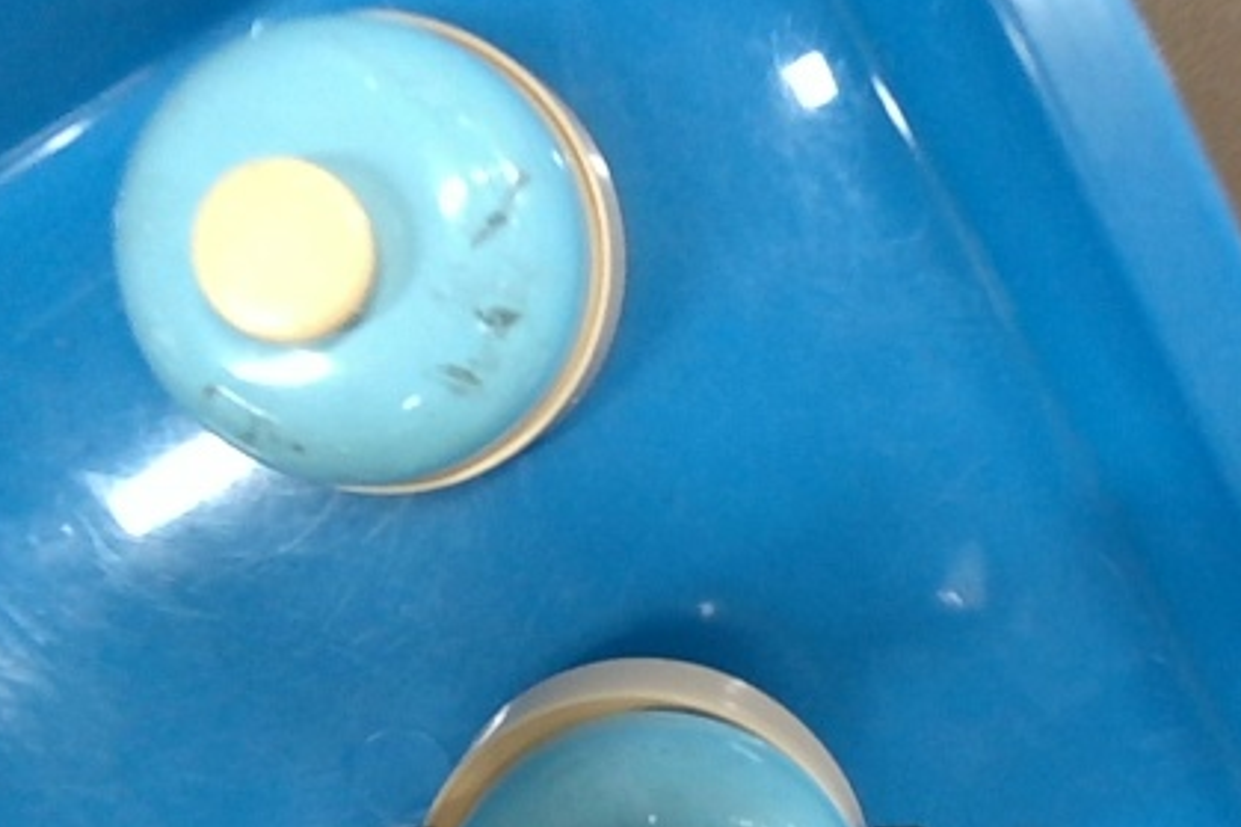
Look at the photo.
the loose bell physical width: 6.1 cm
